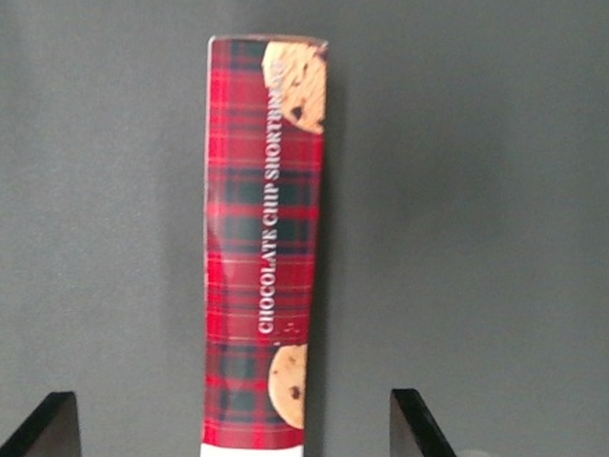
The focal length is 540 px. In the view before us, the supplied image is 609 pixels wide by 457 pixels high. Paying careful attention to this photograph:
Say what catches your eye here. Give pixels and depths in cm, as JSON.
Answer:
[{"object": "red cookie box", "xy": [265, 253], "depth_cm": 19.5}]

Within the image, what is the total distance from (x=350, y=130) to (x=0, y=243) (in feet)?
0.608

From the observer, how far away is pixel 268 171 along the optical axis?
0.192 m

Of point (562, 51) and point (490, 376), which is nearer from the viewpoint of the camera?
point (562, 51)

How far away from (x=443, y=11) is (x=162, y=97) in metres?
0.147

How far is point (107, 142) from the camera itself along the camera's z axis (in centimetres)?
25.8

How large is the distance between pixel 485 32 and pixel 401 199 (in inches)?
3.72

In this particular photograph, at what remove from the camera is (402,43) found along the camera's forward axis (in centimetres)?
27.1

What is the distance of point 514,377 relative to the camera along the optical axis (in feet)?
1.010

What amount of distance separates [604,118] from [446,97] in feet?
0.285

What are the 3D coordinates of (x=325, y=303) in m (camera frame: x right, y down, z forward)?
(0.011, 0.039, 0.286)

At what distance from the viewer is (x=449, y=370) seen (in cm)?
30.2

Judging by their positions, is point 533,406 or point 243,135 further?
point 533,406

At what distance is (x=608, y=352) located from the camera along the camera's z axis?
1.027 ft

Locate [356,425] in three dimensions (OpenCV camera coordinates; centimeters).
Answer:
(2.9, 10.9, 29.9)

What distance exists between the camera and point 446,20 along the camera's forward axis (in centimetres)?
27.3

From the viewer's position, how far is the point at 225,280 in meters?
0.196

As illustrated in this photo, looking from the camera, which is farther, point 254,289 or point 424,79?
point 424,79
